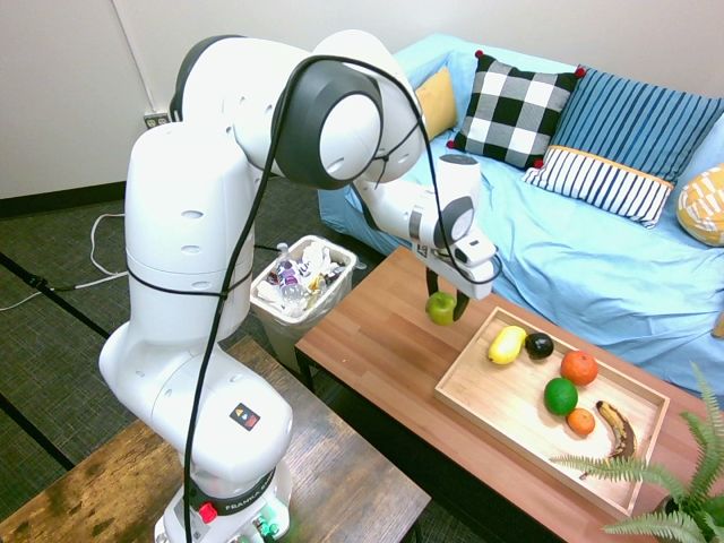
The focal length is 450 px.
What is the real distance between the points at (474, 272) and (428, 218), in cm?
15.9
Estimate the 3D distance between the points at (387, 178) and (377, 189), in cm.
16.0
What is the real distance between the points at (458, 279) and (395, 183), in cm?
23.4
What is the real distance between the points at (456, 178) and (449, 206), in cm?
6.2
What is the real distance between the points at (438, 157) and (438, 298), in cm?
33.9
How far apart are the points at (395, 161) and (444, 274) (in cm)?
41.7
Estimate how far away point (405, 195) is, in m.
0.736
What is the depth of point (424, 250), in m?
0.928
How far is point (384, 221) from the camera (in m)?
0.759
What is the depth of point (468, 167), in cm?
74.1
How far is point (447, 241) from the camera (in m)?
0.726
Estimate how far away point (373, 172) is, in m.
0.550
